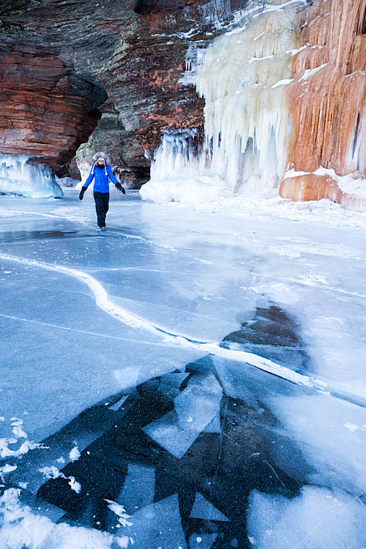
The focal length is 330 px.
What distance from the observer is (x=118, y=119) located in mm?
18208

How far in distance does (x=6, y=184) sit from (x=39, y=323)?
15.3 meters

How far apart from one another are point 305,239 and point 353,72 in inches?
223

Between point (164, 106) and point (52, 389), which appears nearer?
point (52, 389)

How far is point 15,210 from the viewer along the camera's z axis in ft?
30.0

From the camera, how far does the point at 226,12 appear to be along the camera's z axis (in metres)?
11.2

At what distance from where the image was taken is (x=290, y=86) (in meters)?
8.98

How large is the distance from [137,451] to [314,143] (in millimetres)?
9370

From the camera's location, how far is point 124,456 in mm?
1019

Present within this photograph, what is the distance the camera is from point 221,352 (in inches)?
65.4

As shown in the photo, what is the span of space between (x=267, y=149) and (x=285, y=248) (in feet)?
22.4

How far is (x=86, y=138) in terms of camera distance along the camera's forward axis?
639 inches

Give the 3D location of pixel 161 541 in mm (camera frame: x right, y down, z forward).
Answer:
(-53, 641, 769)

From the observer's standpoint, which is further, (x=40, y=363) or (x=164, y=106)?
(x=164, y=106)

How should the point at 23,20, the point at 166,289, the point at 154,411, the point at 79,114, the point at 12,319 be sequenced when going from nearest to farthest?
the point at 154,411 → the point at 12,319 → the point at 166,289 → the point at 23,20 → the point at 79,114

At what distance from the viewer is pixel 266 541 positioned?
2.60 feet

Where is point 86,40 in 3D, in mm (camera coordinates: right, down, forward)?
(-3435, -8336, 11656)

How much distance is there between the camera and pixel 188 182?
12213 mm

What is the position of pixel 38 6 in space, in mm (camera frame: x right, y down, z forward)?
(-5050, -9339, 11376)

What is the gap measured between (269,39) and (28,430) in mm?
11428

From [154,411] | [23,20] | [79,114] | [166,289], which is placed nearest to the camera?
[154,411]

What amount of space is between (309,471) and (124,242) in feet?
13.6
